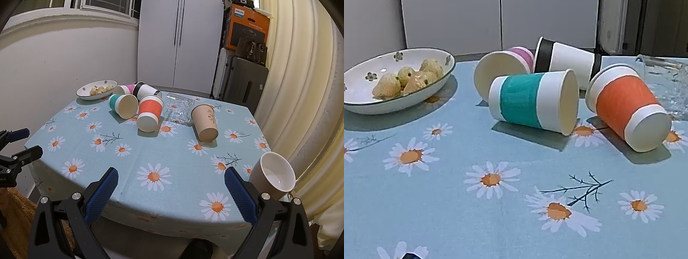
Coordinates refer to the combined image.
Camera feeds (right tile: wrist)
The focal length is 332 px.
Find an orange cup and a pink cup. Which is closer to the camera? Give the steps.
Orange cup: at (628, 113), depth ≈ 34.1 cm
Pink cup: at (502, 66), depth ≈ 40.3 cm
Compare the depths: 34.1 < 40.3
Answer: orange cup
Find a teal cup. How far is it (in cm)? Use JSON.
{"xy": [533, 101], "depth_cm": 35.1}
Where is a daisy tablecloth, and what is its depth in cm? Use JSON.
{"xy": [505, 235], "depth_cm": 26.7}
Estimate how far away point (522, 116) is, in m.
0.366
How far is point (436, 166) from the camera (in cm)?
33.2
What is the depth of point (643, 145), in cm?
35.1
